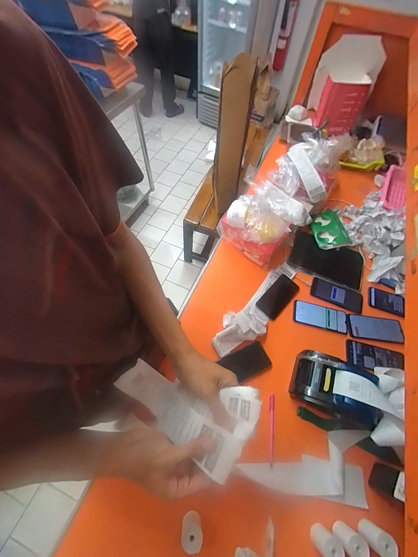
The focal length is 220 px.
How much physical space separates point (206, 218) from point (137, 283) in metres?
1.015

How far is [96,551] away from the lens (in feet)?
1.475

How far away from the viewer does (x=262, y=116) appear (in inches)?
75.67

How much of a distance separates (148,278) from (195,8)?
2.519 metres

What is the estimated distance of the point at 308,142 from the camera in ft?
2.824

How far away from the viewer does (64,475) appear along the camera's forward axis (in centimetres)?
27.8

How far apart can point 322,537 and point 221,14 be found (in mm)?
2635

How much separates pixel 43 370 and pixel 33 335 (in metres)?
0.044

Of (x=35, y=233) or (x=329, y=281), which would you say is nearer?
(x=35, y=233)

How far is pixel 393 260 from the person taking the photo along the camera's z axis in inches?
27.98

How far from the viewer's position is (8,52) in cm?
15.0

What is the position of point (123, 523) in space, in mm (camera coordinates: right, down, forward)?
(-191, 552, 493)

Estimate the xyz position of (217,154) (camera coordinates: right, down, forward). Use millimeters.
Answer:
(40, -617, 1085)

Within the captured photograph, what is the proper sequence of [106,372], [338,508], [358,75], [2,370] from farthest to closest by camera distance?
1. [358,75]
2. [338,508]
3. [106,372]
4. [2,370]

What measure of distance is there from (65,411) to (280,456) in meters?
0.494

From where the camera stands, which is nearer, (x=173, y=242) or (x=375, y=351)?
(x=375, y=351)

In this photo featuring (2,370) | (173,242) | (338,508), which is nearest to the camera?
(2,370)

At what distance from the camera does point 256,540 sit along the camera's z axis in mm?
437

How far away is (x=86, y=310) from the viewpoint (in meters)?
0.285

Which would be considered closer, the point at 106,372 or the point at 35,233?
the point at 35,233

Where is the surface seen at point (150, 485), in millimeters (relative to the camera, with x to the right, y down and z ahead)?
(-76, 268, 283)

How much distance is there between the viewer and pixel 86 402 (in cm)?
33.9

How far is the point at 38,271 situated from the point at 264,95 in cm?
246.3
